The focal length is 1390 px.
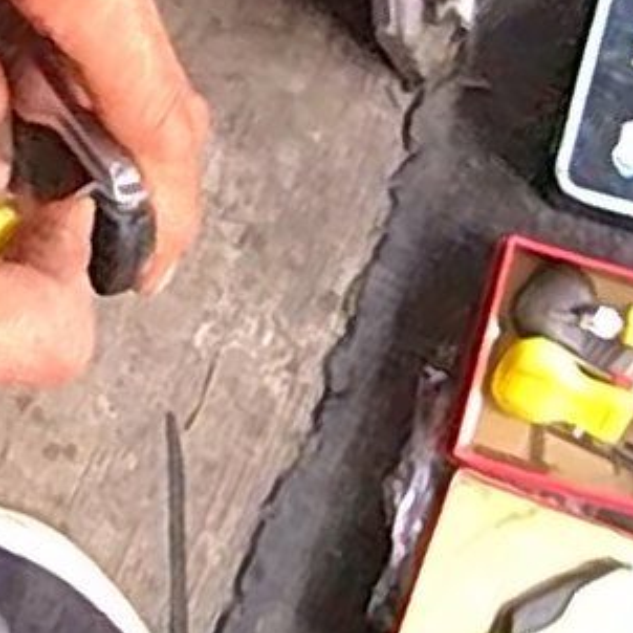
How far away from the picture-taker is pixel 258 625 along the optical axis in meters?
0.597

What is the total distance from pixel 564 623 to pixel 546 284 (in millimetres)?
136

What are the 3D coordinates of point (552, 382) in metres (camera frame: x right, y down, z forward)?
(0.096, 0.027, 0.568)

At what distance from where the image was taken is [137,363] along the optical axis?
2.011ft

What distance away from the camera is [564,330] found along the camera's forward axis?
57.5 cm

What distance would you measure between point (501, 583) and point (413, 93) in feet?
0.689

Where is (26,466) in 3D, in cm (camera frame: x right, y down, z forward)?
(-12.4, 6.3, 61.2)

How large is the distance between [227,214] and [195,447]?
10.1 centimetres

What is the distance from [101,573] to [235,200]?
167 millimetres

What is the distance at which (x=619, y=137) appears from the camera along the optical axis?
555mm

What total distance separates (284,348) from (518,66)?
0.160 m

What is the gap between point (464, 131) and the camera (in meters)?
0.601

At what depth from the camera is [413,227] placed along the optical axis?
603 millimetres

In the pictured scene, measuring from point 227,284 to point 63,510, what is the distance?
0.386 ft

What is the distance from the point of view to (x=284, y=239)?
61.3cm

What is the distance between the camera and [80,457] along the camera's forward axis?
24.08 inches

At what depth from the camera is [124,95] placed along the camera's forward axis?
294 millimetres

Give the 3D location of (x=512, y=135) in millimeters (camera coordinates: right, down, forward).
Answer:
(85, -78, 596)
